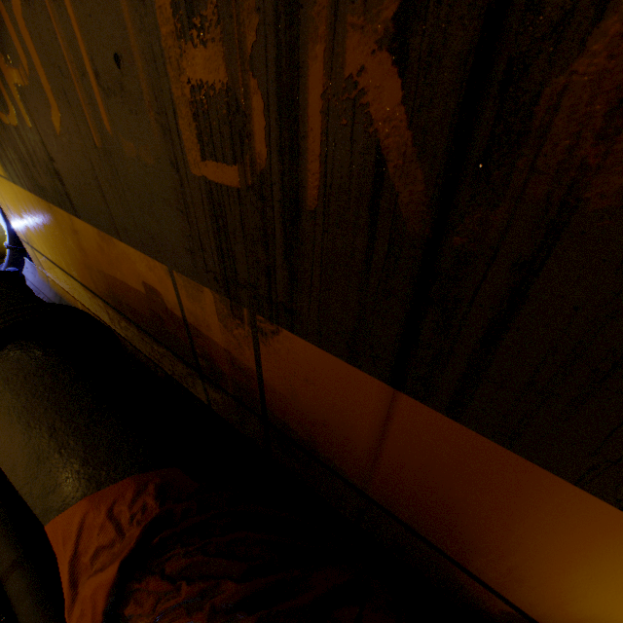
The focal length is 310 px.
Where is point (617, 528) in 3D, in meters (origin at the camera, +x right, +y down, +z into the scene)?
(0.99, 0.70, 1.01)

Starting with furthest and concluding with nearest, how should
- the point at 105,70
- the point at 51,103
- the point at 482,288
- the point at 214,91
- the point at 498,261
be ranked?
the point at 51,103, the point at 105,70, the point at 214,91, the point at 482,288, the point at 498,261

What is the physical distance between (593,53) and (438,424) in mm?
1170

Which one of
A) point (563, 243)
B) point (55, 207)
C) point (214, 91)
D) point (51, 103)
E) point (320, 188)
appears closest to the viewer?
point (563, 243)

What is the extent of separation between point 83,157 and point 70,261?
202cm

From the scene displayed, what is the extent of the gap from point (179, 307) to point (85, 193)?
1131mm

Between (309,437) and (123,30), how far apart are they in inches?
88.8

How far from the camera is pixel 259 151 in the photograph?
115cm

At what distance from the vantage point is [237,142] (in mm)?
1198

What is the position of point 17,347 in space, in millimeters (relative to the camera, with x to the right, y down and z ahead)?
(-1652, 199, 1748)

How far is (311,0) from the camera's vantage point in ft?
2.66

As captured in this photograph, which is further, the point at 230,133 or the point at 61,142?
the point at 61,142

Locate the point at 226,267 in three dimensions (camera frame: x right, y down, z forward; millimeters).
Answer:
(-455, -237, 1664)

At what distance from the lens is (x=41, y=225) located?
3.61 meters

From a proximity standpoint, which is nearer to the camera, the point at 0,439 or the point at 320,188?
the point at 320,188

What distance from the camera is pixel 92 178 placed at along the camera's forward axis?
2145mm

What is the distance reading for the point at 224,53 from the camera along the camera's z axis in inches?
41.1

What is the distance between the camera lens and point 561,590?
1.30 m

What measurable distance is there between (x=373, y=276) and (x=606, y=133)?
0.66 meters

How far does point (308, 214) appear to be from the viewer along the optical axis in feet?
3.80

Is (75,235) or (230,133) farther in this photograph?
(75,235)

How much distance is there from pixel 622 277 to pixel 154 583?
1732 millimetres

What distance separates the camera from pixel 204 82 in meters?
1.15
